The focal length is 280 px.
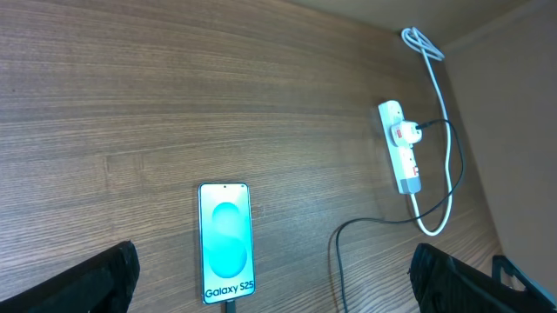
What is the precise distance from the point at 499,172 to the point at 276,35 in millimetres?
750

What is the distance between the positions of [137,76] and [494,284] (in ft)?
1.286

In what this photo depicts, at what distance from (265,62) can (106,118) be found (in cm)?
26.0

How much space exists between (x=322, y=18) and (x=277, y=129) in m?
0.295

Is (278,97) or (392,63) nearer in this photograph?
(278,97)

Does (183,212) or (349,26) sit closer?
(183,212)

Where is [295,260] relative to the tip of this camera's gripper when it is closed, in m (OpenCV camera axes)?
(0.025, 0.120, 0.323)

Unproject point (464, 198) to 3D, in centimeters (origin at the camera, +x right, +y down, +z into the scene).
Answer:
(49.7, 11.1, 75.1)

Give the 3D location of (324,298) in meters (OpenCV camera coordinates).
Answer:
(0.069, 0.217, 0.431)

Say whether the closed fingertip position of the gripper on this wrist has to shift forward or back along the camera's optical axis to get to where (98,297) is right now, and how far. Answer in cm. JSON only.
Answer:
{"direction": "back", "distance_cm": 2.0}

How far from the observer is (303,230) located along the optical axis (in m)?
0.438

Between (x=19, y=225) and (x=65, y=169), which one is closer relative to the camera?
(x=19, y=225)

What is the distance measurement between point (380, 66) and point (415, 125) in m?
0.180

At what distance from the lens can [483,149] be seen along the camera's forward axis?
82.5 centimetres

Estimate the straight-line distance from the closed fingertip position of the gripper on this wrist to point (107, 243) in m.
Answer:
0.276

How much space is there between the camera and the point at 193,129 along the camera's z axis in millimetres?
379

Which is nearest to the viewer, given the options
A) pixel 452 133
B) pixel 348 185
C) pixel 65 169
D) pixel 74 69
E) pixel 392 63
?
pixel 65 169

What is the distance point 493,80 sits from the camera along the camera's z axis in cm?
79.0

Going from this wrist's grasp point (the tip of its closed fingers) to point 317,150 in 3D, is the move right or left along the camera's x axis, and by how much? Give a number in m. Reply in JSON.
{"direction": "right", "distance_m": 0.067}

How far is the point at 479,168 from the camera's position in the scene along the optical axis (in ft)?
2.756

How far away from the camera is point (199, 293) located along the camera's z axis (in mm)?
334

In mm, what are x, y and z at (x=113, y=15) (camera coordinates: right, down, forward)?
(-210, -181, 354)

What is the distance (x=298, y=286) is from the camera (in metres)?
0.411

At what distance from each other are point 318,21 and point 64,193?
1.733ft

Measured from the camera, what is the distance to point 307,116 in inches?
19.69

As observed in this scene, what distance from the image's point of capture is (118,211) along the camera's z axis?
1.012ft

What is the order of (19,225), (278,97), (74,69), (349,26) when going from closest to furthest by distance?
(19,225)
(74,69)
(278,97)
(349,26)
